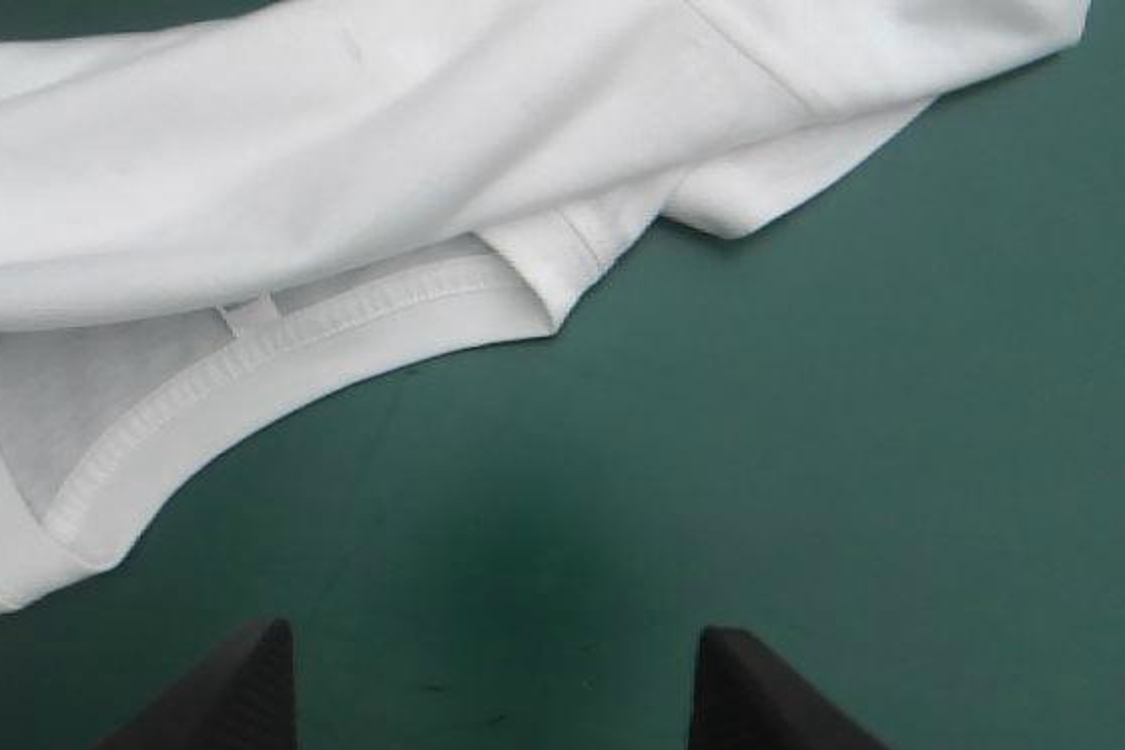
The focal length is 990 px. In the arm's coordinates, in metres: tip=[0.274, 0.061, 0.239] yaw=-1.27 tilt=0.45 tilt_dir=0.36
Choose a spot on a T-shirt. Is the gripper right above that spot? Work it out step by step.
T-shirt: pixel (125, 249)
Spot straight below the gripper: (500, 599)
Offset right in the picture ≈ -0.099 m
Offset up in the picture ≈ 0.090 m
Picture right, in the arm's axes = (cos(yaw), sin(yaw)) = (cos(-1.27), sin(-1.27)) = (0.296, -0.955)
Picture up, in the arm's axes = (-sin(yaw), cos(yaw)) = (0.955, 0.296)
Move = offset right * picture right + offset up * picture up = -0.099 * (0.296, -0.955) + 0.090 * (0.955, 0.296) = (0.057, 0.121) m
Goal = tip + move = (0.274, 0.061) + (0.057, 0.121) = (0.331, 0.182) m
Length of the move = sqrt(0.057^2 + 0.121^2) = 0.134 m
Lined up (within 0.02 m)? 0.134 >= 0.02, so no
